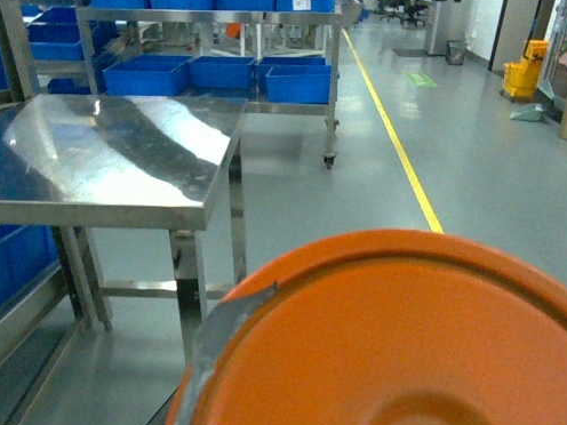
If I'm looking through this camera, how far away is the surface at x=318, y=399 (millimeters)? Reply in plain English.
Its depth is about 94 mm.
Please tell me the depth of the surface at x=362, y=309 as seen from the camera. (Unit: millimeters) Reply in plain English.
Depth: 103 mm.
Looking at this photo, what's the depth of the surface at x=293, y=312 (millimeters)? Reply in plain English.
105 mm from the camera.
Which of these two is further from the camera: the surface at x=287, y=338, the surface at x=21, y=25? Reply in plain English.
The surface at x=21, y=25 is the more distant one.
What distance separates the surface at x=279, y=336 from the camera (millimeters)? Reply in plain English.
Around 102 mm.
